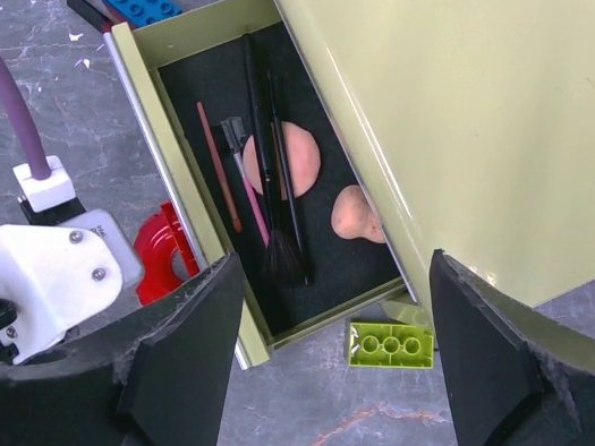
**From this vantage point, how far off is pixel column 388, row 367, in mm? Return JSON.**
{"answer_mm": 363}

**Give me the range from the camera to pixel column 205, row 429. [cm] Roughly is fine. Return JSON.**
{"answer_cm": 11}

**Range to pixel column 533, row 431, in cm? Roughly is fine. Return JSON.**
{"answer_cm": 7}

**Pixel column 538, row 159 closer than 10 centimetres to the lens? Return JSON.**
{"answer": false}

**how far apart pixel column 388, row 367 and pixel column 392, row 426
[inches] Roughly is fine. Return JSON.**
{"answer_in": 2}

